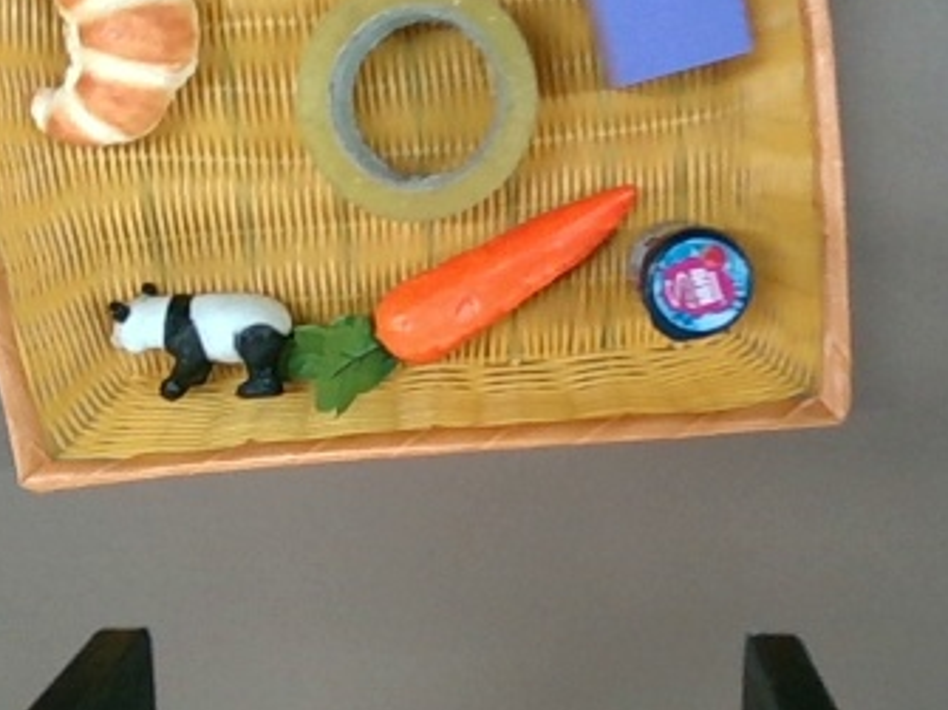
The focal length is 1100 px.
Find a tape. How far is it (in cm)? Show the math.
Pixel: (389, 4)
Endpoints: (298, 97), (536, 97)
Size in pixels = 536 - 298 = 238 px
Physical size ≈ 10.8 cm
Depth = focal length * physical size / size in pixels = 1100 * 10.8 / 238 = 49.9 cm
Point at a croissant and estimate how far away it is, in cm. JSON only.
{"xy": [131, 18], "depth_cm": 49.3}
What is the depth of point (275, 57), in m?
0.54
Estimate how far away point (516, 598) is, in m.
0.58
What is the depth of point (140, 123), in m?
0.52
